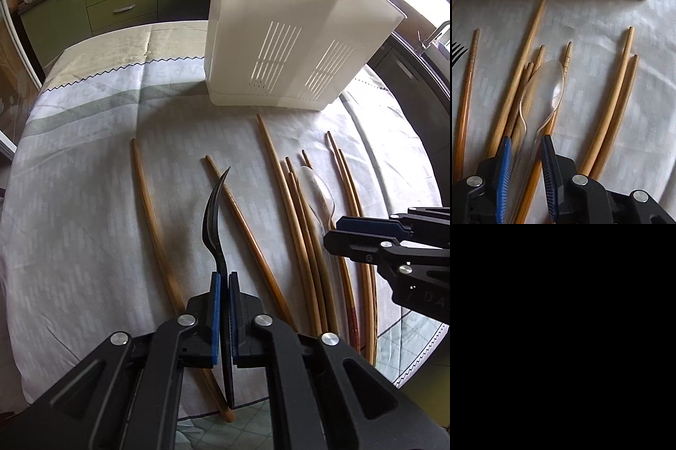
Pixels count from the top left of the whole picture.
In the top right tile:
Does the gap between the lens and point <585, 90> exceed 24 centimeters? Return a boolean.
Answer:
False
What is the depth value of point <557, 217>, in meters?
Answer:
0.072 meters
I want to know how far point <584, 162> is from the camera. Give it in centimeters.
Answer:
12.9 centimeters
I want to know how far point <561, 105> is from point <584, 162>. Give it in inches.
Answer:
1.7 inches
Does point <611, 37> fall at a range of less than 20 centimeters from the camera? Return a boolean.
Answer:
True
